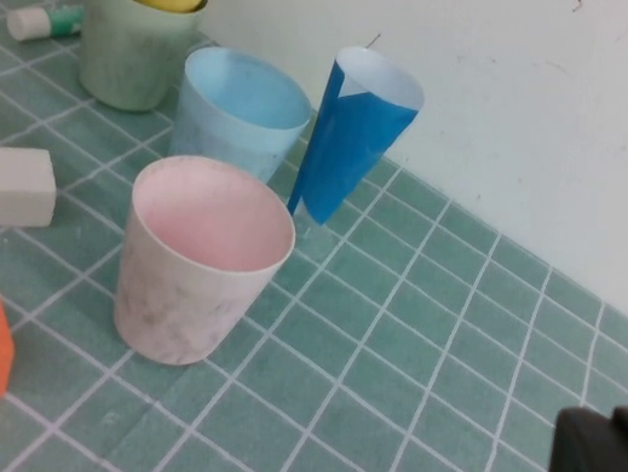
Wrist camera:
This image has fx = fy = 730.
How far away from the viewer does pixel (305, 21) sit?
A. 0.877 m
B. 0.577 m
B

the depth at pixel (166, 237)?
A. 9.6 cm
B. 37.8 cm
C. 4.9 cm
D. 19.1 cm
B

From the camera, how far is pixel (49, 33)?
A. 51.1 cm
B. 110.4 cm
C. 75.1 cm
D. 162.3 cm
A

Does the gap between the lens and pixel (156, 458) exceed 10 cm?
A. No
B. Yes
B

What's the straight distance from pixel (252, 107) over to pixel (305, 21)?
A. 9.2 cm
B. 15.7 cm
B

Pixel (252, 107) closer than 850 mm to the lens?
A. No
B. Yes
B

